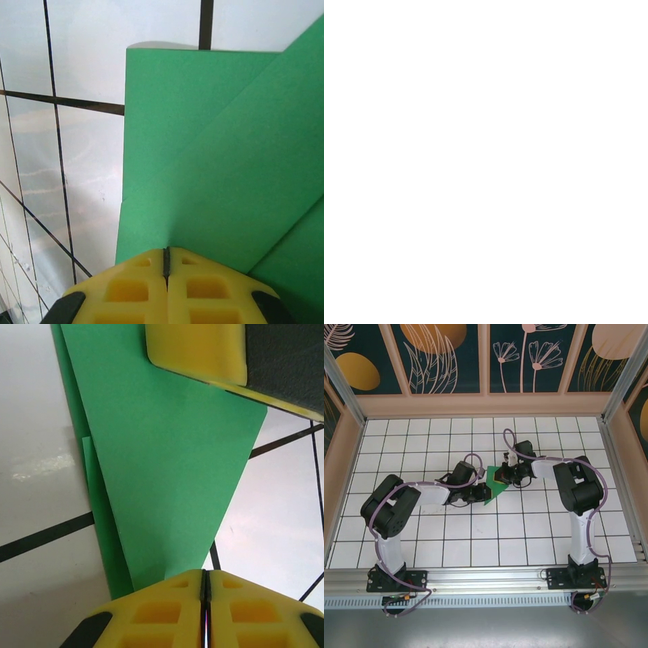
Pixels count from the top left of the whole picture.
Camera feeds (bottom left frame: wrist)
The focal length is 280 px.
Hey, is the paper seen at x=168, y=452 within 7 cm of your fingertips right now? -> Yes
